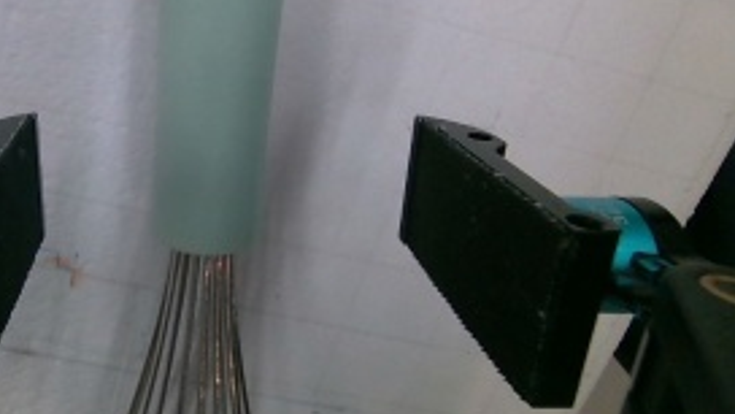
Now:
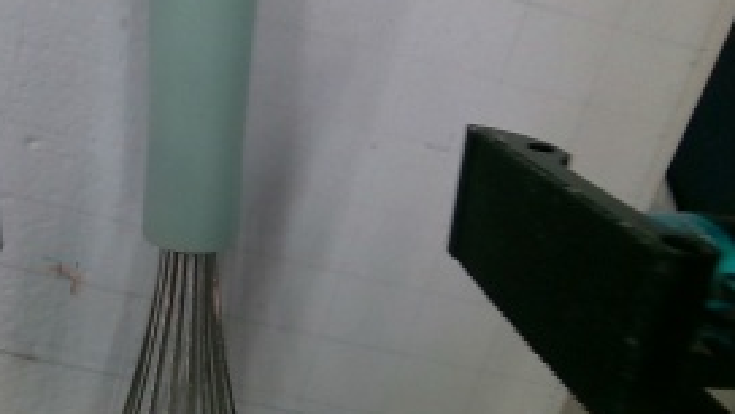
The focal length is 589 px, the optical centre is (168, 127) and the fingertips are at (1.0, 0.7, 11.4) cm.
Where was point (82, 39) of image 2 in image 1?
[81, 3]
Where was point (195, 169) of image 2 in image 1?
[213, 165]
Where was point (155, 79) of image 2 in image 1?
[170, 55]
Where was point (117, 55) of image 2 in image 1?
[122, 22]
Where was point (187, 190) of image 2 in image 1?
[206, 185]
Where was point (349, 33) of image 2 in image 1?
out of view
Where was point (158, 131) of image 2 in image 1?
[170, 118]
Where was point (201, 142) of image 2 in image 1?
[223, 129]
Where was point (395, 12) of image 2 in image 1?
out of view
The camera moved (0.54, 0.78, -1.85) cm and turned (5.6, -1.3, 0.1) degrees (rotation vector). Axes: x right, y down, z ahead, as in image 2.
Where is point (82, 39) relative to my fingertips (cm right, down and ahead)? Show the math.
Same point in image 1: (81, 3)
Lens distortion: small
With the camera's turn undone = (81, 3) rotated by (-5.6, 1.3, -0.1) degrees = (96, 63)
Shift in y = 63 - 39 = 24 px
Pixels from centre = 63 - 127 = -64 px
Depth = (focal length * move down - pixels from centre * move ahead) / shift = (589 * 0.78 - (-64) * (-1.85)) / 24 = (459.42 - 118.4) / 24 = 341.02 / 24 = 14.2 cm
Right of the camera = (x - centre x) * depth / focal length = (82 - 168) * 14.2 / 589 = -2.1 cm
Down from the camera = (y - centre y) * depth / focal length = (39 - 127) * 14.2 / 589 = -2.1 cm
Offset = (right, down, depth) - fingertips = (-2.1, -2.1, 14.2) - (1.0, 0.7, 11.4) = (-3.1, -2.8, 2.8) cm
Would the fingertips close on that exact spot? no
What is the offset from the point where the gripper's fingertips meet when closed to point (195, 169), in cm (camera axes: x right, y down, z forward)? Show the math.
Same point in image 1: (213, 165)
Lens distortion: small
With the camera's turn undone = (213, 165) rotated by (-5.6, 1.3, -0.1) degrees = (227, 223)
Shift in y = 223 - 169 = 54 px
Pixels from centre = 223 - 127 = 96 px
Depth = (focal length * move down - pixels from centre * move ahead) / shift = (589 * 0.78 - 96 * (-1.85)) / 54 = (459.42 - (-177.6)) / 54 = 637.02 / 54 = 11.8 cm
Right of the camera = (x - centre x) * depth / focal length = (195 - 168) * 11.8 / 589 = 0.5 cm
Down from the camera = (y - centre y) * depth / focal length = (169 - 127) * 11.8 / 589 = 0.8 cm
Offset = (right, down, depth) - fingertips = (0.5, 0.8, 11.8) - (1.0, 0.7, 11.4) = (-0.5, 0.1, 0.4) cm
Would the fingertips close on that exact spot? yes
